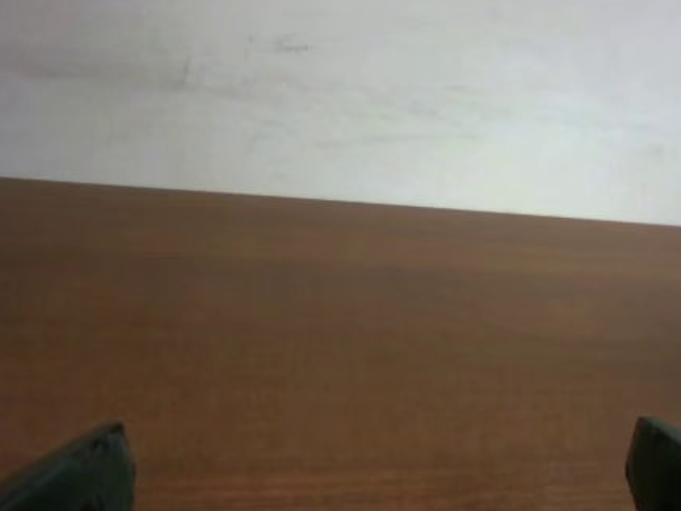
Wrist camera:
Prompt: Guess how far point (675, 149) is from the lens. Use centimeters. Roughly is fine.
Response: 60 cm

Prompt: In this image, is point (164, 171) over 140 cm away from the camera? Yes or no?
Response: no

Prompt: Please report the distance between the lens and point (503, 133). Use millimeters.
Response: 588 mm

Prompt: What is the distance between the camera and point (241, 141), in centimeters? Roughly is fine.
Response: 59 cm

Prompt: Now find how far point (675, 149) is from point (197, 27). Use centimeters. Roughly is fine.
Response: 57 cm

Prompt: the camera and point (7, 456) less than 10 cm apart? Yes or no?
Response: no

